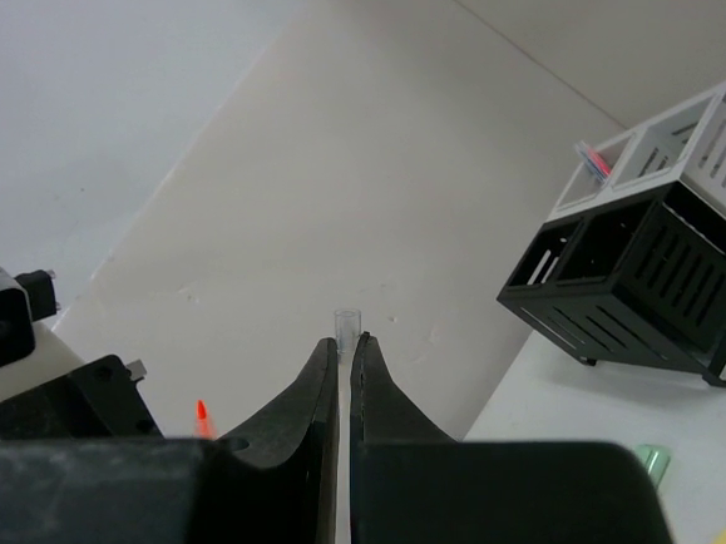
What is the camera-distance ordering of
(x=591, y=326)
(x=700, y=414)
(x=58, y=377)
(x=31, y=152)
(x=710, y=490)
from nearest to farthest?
(x=58, y=377) → (x=710, y=490) → (x=700, y=414) → (x=591, y=326) → (x=31, y=152)

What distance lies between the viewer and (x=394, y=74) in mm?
748

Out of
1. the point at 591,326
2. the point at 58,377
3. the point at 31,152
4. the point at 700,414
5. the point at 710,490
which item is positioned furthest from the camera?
the point at 31,152

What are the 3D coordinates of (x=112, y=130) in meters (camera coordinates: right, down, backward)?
(-0.351, -0.198, -0.698)

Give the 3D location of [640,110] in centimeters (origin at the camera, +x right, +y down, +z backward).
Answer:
(41.4, -24.1, -73.3)

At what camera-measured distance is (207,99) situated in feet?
2.35

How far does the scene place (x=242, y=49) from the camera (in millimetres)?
728

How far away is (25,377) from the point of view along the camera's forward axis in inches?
8.71

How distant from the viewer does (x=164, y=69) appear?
0.71 metres

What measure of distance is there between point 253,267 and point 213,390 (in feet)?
0.59

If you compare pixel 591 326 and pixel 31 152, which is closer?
pixel 591 326

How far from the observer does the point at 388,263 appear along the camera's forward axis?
0.72 m

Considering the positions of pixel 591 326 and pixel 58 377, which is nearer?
pixel 58 377

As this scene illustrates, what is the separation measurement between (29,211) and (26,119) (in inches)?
4.99

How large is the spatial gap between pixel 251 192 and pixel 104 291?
242 mm

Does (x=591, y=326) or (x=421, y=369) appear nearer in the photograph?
(x=591, y=326)

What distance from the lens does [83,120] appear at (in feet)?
2.28

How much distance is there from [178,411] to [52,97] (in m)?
0.47

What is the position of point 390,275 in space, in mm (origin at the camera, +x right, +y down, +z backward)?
(40, 5, -724)

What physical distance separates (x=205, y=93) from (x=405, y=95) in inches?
11.52

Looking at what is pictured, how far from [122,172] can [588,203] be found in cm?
60.2

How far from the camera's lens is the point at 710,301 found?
0.38m

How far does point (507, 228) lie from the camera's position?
75.0 centimetres
